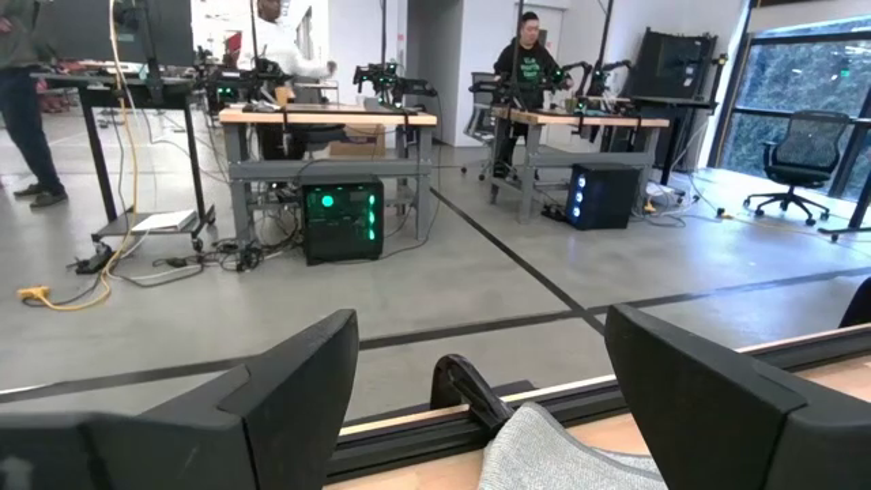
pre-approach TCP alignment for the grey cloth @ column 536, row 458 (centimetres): right: 5.1, then down: 16.4
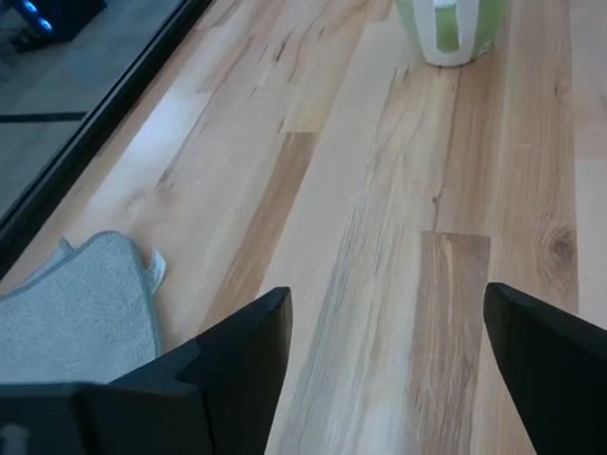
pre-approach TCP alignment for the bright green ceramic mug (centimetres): right: 5.9, then up: 9.1
